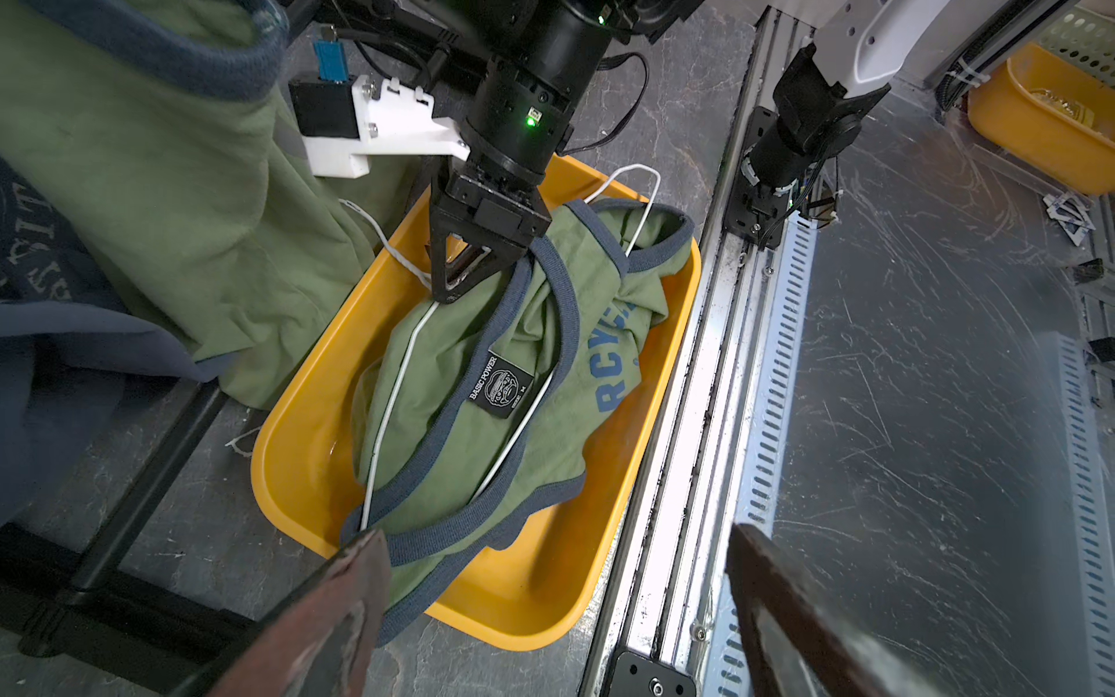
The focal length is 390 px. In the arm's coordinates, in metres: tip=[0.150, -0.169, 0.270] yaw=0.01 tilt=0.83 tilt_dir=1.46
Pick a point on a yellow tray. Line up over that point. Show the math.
Yellow tray: at (520, 596)
Spot straight below the gripper: (519, 511)
Gap right in the image ≈ 0.004 m
Gap up in the image ≈ -0.061 m
Image right, in the arm's axes = (cos(yaw), sin(yaw)) = (cos(0.01), sin(0.01)) = (1.000, 0.010)
Image up, in the arm's axes = (-sin(yaw), cos(yaw)) = (-0.010, 1.000)
Move = gap right × image right + gap up × image up = 0.004 × (1.000, 0.010) + (-0.061) × (-0.010, 1.000) = (0.005, -0.061) m
Goal = tip + move = (0.150, -0.169) + (0.005, -0.061) = (0.155, -0.230) m
Distance to move = √(0.005² + (-0.061)²) = 0.061 m
Lined up before moving (within 0.02 m)? 0.061 ≥ 0.02, so no
